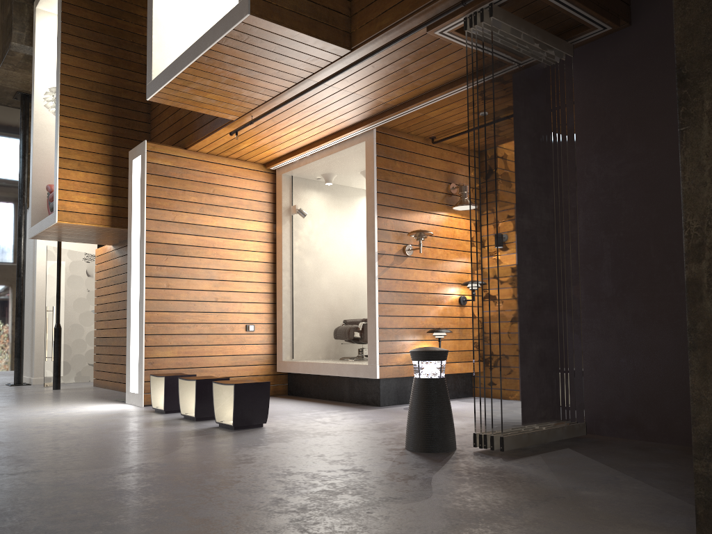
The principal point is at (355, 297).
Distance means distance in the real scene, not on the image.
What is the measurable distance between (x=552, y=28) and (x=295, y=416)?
4.05 meters

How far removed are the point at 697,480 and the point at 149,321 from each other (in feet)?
19.9

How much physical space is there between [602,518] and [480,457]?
4.41ft

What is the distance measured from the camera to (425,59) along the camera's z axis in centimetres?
512

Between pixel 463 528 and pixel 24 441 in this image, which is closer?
pixel 463 528

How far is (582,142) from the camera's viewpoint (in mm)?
4877

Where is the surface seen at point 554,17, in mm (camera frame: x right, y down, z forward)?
(1436, -2031, 4455)

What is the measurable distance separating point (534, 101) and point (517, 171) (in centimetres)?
58

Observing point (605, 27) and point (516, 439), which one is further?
point (605, 27)

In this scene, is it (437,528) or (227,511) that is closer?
(437,528)

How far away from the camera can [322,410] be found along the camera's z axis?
647cm

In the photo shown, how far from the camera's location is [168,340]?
7.22m

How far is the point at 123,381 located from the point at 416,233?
5008mm

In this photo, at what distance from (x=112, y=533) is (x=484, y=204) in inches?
117

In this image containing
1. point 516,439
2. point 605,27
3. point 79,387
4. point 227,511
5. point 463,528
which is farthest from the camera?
point 79,387

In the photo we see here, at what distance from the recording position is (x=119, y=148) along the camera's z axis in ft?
26.8

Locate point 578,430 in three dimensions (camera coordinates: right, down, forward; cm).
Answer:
(162, 96, 449)

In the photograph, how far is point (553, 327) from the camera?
437cm

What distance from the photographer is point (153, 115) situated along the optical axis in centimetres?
836

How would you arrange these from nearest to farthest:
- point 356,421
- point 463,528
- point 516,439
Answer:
point 463,528 < point 516,439 < point 356,421

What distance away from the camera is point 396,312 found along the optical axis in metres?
6.73

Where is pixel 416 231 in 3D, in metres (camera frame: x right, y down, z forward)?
(0.65, -0.71, 6.61)

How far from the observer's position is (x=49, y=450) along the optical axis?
429cm
